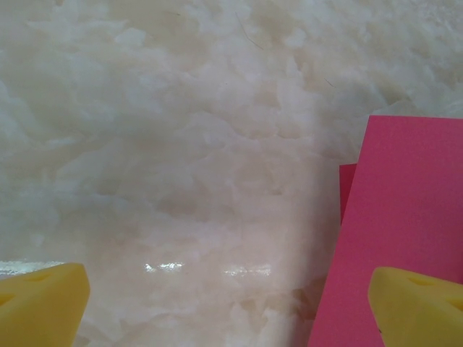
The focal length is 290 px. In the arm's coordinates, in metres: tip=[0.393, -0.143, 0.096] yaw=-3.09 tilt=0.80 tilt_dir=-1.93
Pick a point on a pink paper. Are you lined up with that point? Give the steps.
Pink paper: pixel (402, 222)
Spot straight below the gripper: (175, 267)
Error right in the picture ~ 0.105 m
Error up in the picture ~ 0.025 m
Picture right, in the arm's axes = (cos(yaw), sin(yaw)) = (cos(-3.09), sin(-3.09)) = (-0.999, -0.052)
Picture up, in the arm's axes = (-sin(yaw), cos(yaw)) = (0.052, -0.999)
Move = error right * picture right + error up * picture up = 0.105 * (-0.999, -0.052) + 0.025 * (0.052, -0.999) = (-0.104, -0.030) m
Target = tip + move = (0.393, -0.143) + (-0.104, -0.030) = (0.289, -0.173) m
Length of the move = sqrt((-0.104)**2 + (-0.030)**2) = 0.108 m
Lined up (within 0.02 m)? 0.108 >= 0.02, so no
